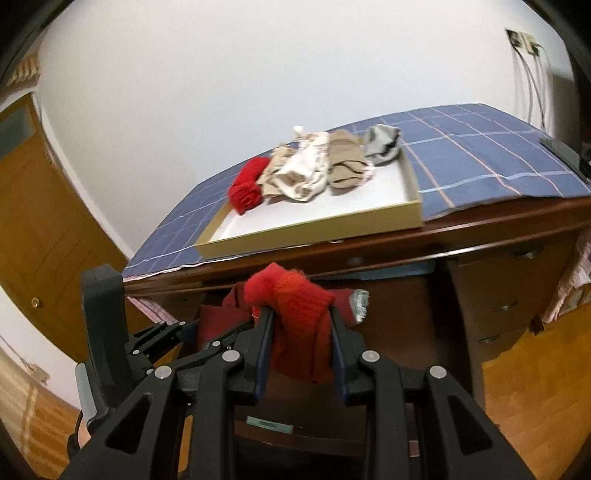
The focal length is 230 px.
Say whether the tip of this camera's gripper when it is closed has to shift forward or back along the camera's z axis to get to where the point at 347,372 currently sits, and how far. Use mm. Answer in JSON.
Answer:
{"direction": "back", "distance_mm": 60}

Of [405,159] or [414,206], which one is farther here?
[405,159]

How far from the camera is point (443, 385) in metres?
0.054

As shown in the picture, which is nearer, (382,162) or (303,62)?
(382,162)

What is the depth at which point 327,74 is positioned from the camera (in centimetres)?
54.9

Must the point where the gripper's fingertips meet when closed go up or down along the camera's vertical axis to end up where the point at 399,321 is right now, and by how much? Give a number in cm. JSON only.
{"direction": "down", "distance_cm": 6.5}

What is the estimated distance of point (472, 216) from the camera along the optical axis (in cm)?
18.5

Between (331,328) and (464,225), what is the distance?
0.189 meters

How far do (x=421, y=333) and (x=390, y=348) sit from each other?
48mm

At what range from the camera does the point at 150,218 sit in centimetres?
110.1

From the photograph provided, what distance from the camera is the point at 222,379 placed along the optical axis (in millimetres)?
62

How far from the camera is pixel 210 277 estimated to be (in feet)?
1.087

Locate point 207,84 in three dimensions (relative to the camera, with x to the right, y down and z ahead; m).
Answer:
(-0.328, -0.599, 0.599)

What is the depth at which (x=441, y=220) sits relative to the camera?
0.659 ft

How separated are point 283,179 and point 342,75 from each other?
525 mm

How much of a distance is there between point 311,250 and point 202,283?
0.210 m

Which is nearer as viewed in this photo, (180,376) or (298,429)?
(180,376)

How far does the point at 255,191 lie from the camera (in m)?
0.369

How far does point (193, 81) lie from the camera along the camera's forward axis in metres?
0.585

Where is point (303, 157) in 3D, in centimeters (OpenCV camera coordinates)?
(0.7, -13.7, 30.9)

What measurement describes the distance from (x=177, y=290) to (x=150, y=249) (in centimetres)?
31.4

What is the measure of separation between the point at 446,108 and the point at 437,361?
701 millimetres

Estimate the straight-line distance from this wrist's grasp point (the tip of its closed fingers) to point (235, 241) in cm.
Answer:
18.3

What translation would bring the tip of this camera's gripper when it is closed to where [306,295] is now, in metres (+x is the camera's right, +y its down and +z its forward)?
(0.002, -0.016, -0.023)

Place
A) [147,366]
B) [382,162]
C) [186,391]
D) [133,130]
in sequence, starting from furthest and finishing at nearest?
[133,130]
[382,162]
[147,366]
[186,391]

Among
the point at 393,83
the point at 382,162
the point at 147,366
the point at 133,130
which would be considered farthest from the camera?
the point at 133,130

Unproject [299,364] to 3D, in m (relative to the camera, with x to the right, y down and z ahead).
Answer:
(0.000, 0.058, 0.108)
